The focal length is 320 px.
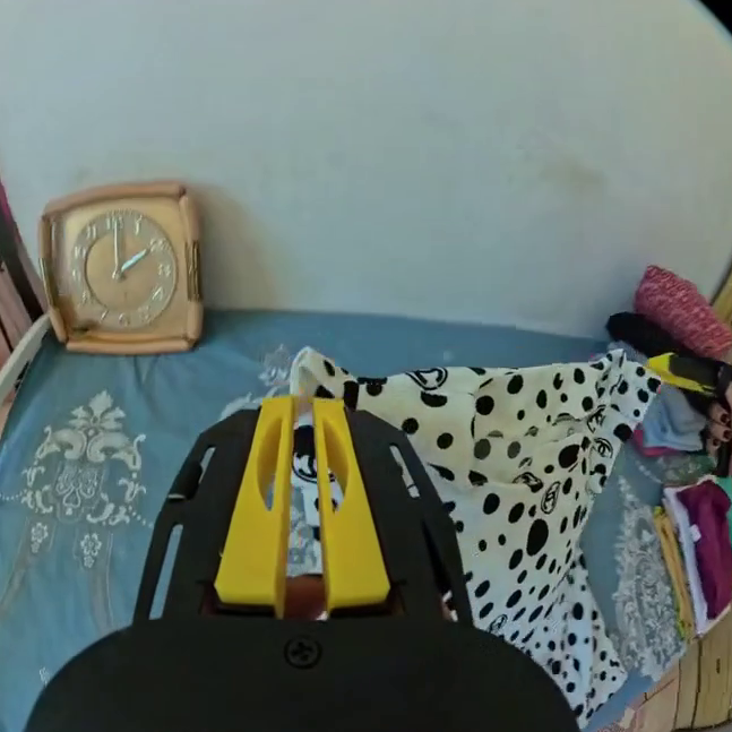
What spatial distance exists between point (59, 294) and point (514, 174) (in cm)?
109.3

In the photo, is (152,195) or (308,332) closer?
(152,195)

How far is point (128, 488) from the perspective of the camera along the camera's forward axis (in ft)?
1.332

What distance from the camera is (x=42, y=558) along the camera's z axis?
0.269m

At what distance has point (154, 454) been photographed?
18.16 inches

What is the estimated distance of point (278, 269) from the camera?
0.716m

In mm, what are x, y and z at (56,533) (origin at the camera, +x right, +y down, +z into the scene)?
(-507, 267, 307)

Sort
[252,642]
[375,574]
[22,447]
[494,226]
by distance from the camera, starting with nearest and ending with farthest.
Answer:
1. [252,642]
2. [375,574]
3. [22,447]
4. [494,226]

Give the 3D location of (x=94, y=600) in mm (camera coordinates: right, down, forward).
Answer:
(-391, 342, 266)

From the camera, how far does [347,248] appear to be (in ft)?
2.331

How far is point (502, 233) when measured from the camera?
2.404 ft

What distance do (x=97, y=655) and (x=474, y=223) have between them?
0.842 metres

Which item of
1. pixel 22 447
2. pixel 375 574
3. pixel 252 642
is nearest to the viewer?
pixel 252 642

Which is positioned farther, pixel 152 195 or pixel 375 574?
pixel 152 195

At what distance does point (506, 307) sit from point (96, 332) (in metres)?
1.088

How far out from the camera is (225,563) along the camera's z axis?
0.056 m

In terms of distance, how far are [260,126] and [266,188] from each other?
13.0 centimetres

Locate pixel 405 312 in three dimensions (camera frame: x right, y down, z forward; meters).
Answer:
(0.108, -0.143, 0.860)

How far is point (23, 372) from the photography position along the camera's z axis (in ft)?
1.451

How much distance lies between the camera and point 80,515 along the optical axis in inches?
13.59

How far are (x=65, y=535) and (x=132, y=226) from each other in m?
0.618

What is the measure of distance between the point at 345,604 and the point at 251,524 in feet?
0.097
